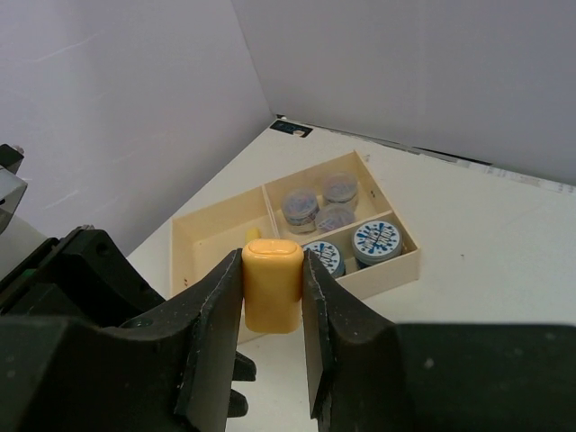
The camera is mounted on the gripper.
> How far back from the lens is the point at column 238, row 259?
13.2 cm
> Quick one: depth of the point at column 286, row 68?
73.6 cm
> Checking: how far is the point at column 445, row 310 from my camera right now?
44.8 cm
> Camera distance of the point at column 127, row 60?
58.8 cm
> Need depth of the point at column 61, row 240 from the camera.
18.0 cm
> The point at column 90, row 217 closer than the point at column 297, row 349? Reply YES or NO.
NO
